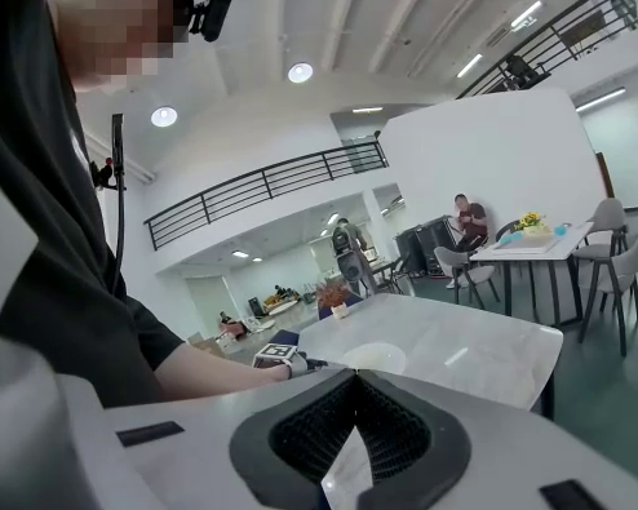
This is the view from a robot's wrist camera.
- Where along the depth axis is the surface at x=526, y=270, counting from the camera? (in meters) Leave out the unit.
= 1.746
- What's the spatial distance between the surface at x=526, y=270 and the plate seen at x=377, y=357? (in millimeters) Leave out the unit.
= 2994
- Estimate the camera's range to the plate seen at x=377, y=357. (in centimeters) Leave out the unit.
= 36.0
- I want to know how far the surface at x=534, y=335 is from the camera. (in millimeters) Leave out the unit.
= 275
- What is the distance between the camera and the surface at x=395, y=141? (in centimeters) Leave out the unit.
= 398.6
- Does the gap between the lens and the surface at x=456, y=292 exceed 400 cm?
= no
